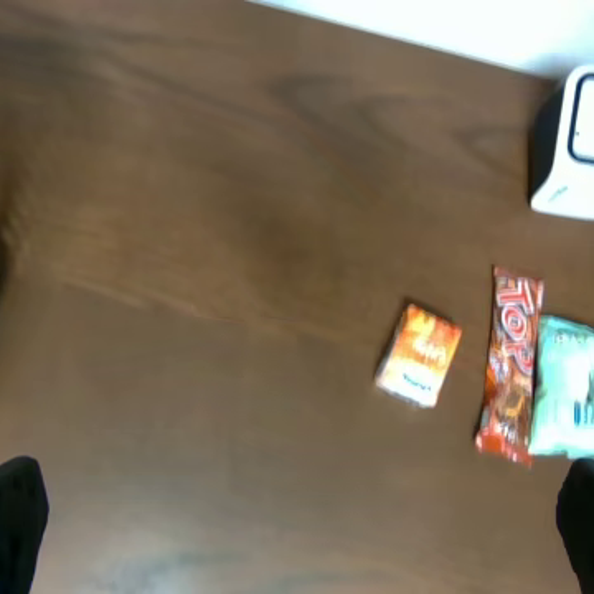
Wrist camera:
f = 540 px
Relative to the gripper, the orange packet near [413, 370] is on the right.
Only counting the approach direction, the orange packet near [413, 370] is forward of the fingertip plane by 12.5 inches.
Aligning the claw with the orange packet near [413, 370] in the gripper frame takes 3.8 inches right and 7.4 inches down.
